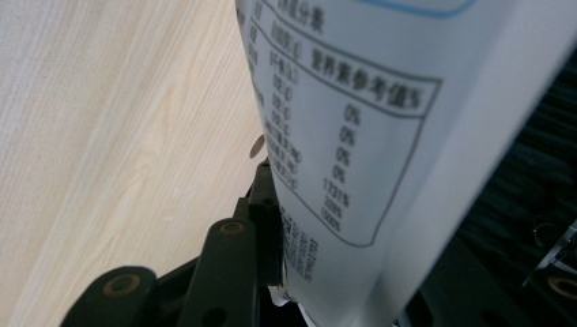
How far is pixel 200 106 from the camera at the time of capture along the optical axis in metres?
0.291

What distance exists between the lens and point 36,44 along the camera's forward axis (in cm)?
14.2

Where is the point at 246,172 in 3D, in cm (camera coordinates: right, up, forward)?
(-7.3, -1.6, 52.5)

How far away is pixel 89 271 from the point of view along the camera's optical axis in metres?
0.272

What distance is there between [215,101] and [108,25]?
14.7 centimetres

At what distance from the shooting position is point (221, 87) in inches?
12.03

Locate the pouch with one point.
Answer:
(354, 123)

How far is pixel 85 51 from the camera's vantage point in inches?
6.44

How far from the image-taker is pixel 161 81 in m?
0.226

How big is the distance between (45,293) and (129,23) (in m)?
0.222

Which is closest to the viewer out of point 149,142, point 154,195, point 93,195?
point 93,195

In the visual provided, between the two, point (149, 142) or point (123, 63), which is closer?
point (123, 63)

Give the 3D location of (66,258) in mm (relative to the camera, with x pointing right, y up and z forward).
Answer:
(-178, -76, 236)

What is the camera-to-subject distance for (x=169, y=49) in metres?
0.216

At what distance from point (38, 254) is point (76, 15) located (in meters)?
0.168

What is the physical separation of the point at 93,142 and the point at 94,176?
1.23 inches

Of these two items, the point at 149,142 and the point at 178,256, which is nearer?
the point at 149,142

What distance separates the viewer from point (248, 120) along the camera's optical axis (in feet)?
1.348
